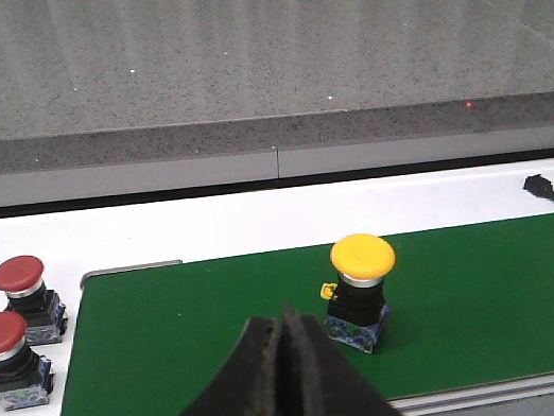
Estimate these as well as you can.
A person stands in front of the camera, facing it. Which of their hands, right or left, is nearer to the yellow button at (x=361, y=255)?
Left
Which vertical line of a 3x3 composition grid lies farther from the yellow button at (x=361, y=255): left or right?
Left
